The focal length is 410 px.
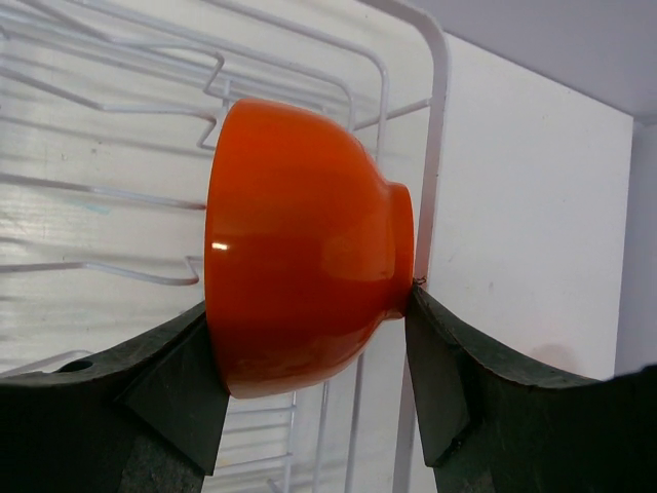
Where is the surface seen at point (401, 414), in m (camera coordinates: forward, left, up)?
(0.315, -0.051, -0.133)

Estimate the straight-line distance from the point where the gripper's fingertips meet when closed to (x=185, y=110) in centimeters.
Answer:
15.2

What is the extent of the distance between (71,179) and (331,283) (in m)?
0.177

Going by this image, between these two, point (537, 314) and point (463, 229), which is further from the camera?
point (537, 314)

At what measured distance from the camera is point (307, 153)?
0.375 feet

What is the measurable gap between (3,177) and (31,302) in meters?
0.064

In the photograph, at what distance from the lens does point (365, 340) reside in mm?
128

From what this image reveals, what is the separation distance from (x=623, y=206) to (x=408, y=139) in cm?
31.0

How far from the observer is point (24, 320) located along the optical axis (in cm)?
20.2

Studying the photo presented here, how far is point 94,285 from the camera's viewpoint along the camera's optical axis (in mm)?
216

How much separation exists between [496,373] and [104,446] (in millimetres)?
66

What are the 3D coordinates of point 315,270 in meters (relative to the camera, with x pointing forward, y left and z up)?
(0.107, 0.006, -0.007)

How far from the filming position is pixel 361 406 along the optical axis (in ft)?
0.979

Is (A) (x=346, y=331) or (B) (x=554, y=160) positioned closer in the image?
(A) (x=346, y=331)

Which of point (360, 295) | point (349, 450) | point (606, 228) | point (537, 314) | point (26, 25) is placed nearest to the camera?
point (360, 295)

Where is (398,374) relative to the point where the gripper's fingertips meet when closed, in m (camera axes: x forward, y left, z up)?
(0.164, -0.054, -0.083)

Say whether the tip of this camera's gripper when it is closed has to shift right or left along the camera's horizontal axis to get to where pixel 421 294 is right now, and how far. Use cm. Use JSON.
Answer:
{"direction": "right", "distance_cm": 3.3}

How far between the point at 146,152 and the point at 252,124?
14.0cm

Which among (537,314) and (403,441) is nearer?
(403,441)

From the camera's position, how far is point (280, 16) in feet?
0.852

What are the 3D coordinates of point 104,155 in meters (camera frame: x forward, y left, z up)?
(0.216, 0.126, 0.048)

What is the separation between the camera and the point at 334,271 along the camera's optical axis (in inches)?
4.29

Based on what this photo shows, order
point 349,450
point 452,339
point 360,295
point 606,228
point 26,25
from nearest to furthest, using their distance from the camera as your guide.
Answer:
1. point 452,339
2. point 360,295
3. point 26,25
4. point 349,450
5. point 606,228

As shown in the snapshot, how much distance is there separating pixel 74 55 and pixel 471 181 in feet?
0.950

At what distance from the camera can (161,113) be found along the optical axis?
229 millimetres

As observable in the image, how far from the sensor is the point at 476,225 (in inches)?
13.69

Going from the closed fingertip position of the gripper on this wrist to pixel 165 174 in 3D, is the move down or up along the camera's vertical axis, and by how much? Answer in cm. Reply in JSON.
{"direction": "up", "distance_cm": 5.9}
